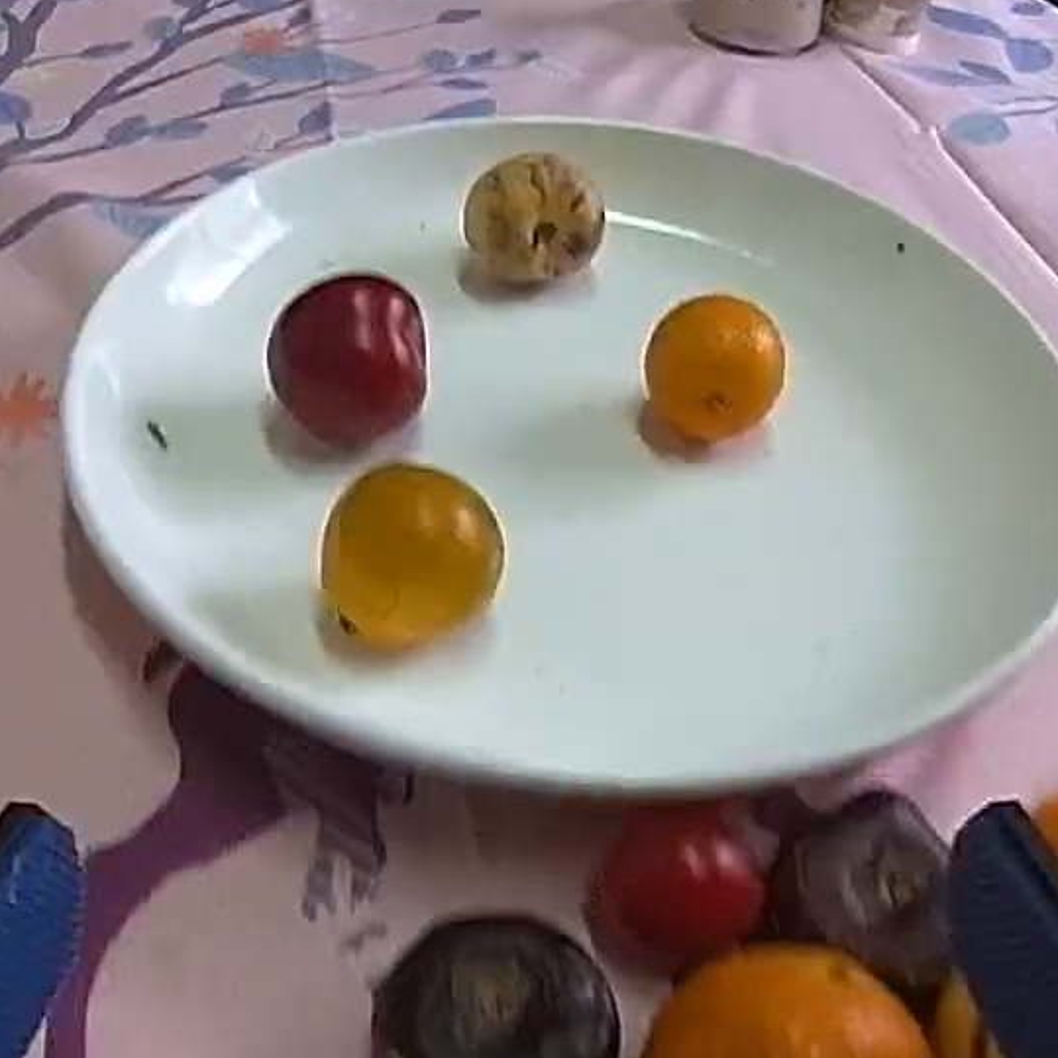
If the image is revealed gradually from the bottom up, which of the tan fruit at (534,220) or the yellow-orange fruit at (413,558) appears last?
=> the tan fruit
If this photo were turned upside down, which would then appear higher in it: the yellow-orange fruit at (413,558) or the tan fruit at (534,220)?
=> the yellow-orange fruit
